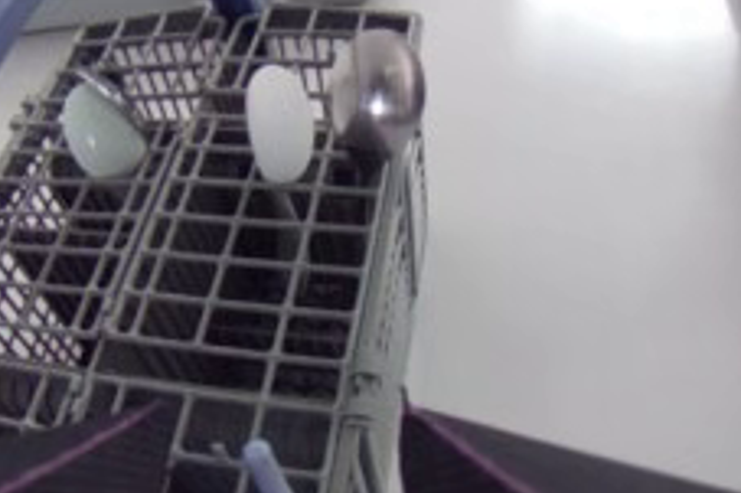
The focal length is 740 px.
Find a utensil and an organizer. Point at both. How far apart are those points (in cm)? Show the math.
Utensil: at (380, 76), depth ≈ 20.2 cm
Organizer: at (125, 288), depth ≈ 20.8 cm
Difference in the image plane ≈ 9.4 cm
Depth difference = 20.8 − 20.2 = 0.6 cm
Distance = √(difference in the image plane² + depth difference²) = √(9.4² + 0.6²) = 9.4 cm
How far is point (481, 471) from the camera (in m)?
0.073
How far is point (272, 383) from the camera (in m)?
0.186
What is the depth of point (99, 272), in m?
0.216
